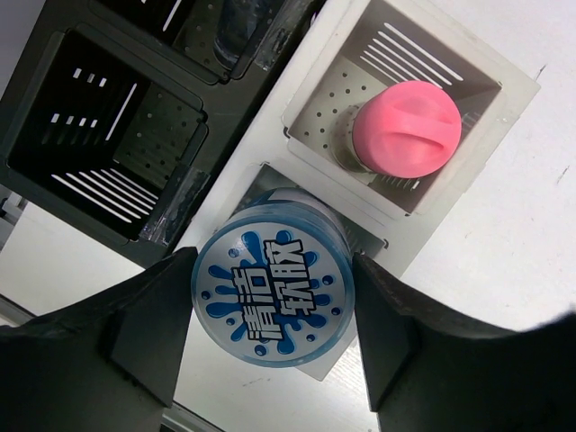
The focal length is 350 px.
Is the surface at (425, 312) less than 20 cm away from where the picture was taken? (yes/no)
Yes.
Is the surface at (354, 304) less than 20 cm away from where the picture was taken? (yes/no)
Yes.
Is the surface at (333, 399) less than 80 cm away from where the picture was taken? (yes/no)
Yes.
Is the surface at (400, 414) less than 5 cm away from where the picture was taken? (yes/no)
No.
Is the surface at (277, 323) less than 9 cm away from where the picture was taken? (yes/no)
No.
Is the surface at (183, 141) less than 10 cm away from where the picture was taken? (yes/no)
No.
